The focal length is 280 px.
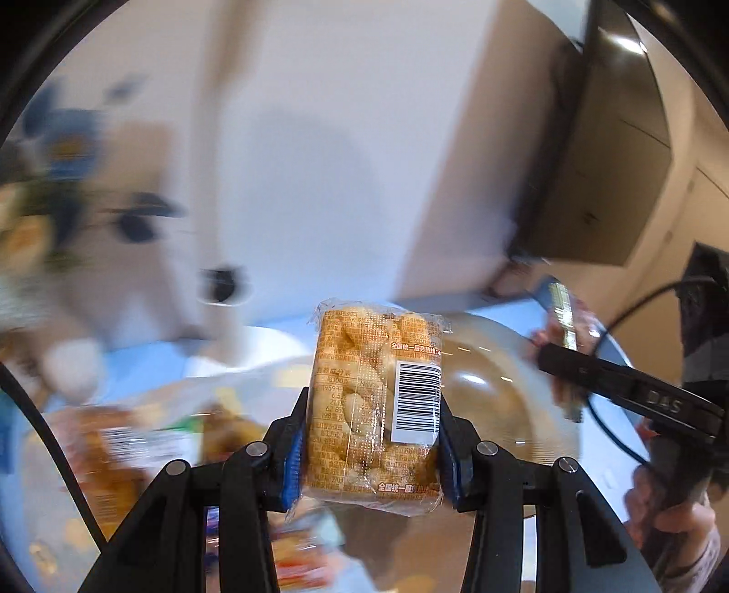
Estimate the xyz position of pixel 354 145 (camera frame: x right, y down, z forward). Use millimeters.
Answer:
(-11, -186, 255)

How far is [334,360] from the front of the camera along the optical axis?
0.100 meters

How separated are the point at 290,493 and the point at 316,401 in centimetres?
3.4

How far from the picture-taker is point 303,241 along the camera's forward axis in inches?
12.56

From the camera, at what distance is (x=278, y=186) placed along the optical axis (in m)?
0.257

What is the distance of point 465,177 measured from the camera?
1.108ft

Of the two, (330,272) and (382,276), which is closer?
(330,272)

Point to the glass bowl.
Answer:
[510,411]

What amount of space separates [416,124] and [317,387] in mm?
306

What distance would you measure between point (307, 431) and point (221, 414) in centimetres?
18.0

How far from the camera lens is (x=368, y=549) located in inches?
7.68

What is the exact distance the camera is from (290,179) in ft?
0.842

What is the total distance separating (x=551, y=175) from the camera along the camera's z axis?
258 millimetres

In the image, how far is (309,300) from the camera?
38.9 centimetres

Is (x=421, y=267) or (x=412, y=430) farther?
(x=421, y=267)

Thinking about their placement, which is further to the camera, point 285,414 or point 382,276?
point 382,276

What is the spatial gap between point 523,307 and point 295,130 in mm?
558

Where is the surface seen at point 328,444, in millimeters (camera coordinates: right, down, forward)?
(-12, 40, 85)
